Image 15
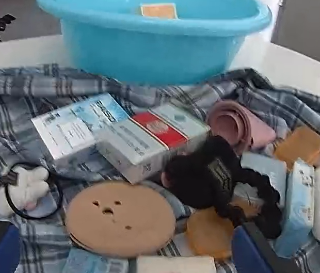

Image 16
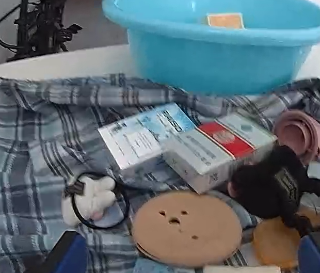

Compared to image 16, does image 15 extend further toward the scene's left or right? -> right
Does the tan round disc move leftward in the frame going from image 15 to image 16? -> no
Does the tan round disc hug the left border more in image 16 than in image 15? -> no
